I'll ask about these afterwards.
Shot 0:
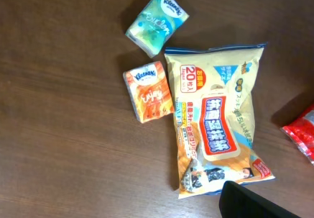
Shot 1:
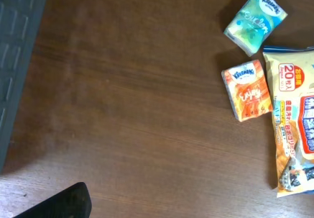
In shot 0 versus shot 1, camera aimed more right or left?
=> right
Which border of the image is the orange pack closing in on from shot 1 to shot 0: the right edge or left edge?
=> left edge
